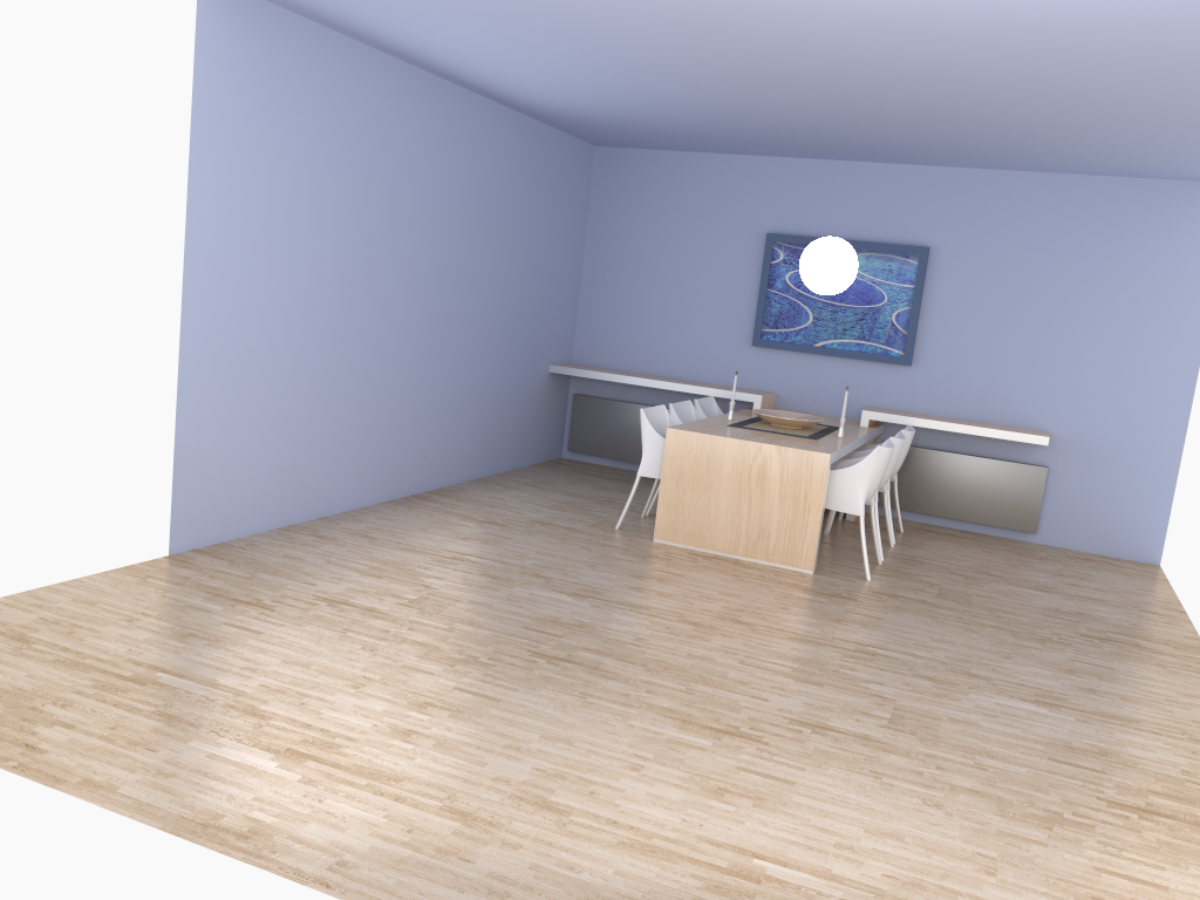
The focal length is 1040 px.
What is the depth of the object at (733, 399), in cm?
717.1
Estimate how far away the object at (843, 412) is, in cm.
689.3
